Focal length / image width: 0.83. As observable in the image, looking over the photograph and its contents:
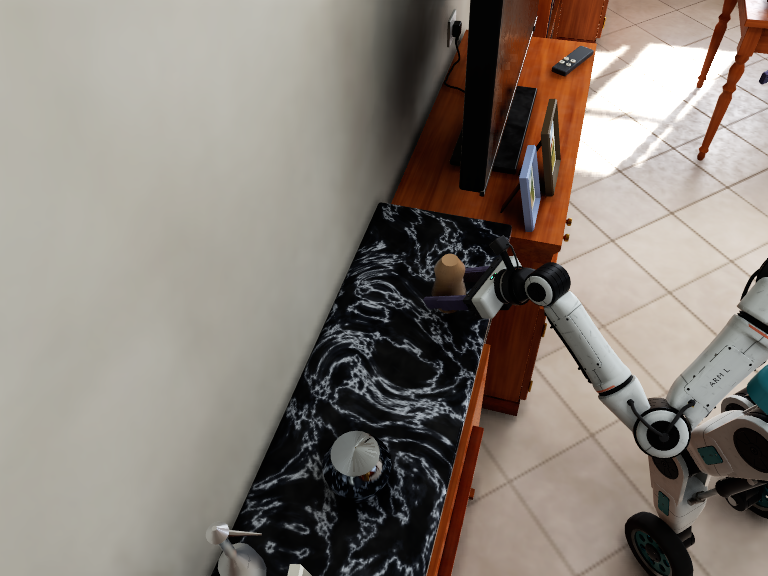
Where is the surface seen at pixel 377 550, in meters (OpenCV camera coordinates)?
(-0.010, 0.423, 1.039)

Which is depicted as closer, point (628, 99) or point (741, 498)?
point (741, 498)

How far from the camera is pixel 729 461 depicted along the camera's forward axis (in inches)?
54.66

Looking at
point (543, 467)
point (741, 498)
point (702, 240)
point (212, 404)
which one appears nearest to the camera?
point (212, 404)

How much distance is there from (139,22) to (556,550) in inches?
71.40

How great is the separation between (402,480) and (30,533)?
2.090 ft

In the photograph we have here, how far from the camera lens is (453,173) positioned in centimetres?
172.8

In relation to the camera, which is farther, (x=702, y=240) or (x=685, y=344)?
(x=702, y=240)

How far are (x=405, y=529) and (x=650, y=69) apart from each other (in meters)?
3.271

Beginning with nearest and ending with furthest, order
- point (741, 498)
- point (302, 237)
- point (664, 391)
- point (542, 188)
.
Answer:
point (302, 237) < point (542, 188) < point (741, 498) < point (664, 391)

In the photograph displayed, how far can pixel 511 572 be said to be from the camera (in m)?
1.870

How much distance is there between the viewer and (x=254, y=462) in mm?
1118

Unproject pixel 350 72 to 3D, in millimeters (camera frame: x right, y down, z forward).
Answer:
(-62, -402, 1201)

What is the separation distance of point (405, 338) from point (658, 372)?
1.362 meters

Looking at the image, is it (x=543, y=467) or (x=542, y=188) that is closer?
(x=542, y=188)

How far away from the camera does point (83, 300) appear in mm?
606

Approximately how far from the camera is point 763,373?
4.250 ft

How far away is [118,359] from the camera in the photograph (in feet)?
2.224

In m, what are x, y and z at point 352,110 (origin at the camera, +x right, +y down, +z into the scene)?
(-0.061, -0.346, 1.255)

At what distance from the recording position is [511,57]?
1.493 m

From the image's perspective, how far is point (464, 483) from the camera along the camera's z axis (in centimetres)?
138.1

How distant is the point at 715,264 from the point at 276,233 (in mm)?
2188

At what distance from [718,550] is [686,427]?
3.712 ft
